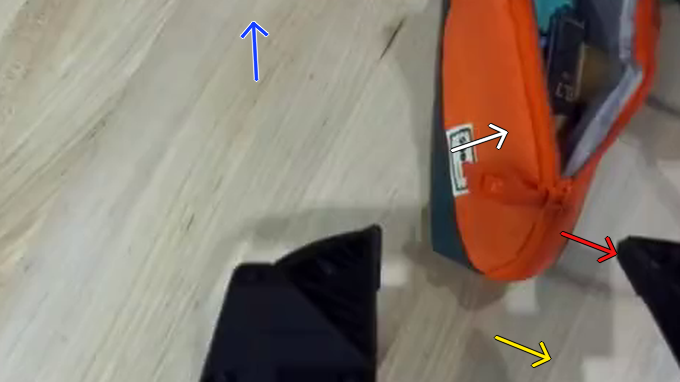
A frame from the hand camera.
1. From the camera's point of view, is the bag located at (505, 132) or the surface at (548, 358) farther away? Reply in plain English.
The surface at (548, 358) lies farther out.
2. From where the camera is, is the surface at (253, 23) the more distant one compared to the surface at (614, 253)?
yep
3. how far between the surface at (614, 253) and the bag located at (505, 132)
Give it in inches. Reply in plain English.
The distance is about 4.9 in.
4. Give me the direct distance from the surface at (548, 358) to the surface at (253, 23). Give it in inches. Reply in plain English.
Approximately 11.2 in.
